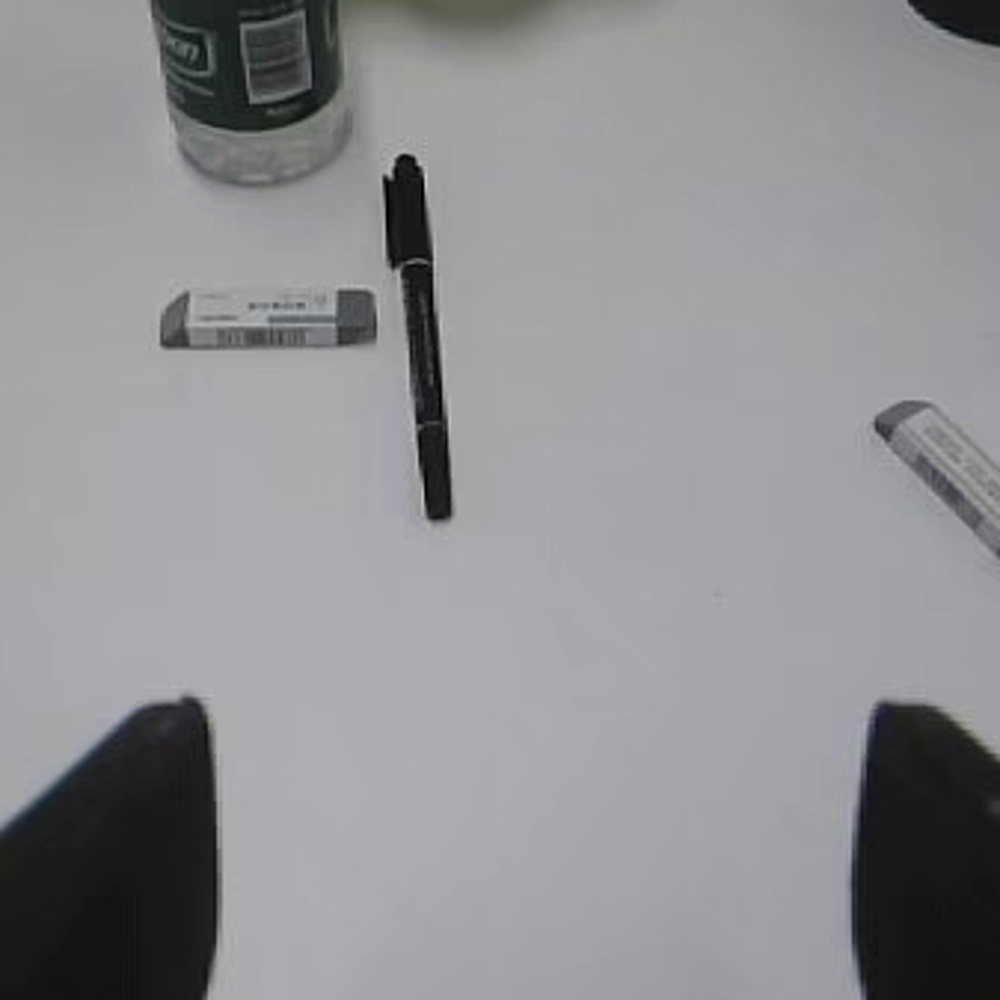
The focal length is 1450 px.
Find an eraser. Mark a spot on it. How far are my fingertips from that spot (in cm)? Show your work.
Where the fingertips would meet: at (531, 848), depth ≈ 12.0 cm
Eraser: at (262, 318), depth ≈ 44.1 cm
Forward = object depth − fingertip depth = 44.1 − 12.0 = 32.1 cm
Right of the fingertips ≈ -7.4 cm
Down from the fingertips ≈ -6.5 cm
Total distance = √(forward² + right² + down²) = √(32.1² + (-7.4)² + (-6.5)²) = 33.6 cm
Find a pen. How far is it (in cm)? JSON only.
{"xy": [422, 330], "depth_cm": 44.1}
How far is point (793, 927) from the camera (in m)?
0.346
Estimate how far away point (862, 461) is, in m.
0.429
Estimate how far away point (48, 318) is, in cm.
45.2
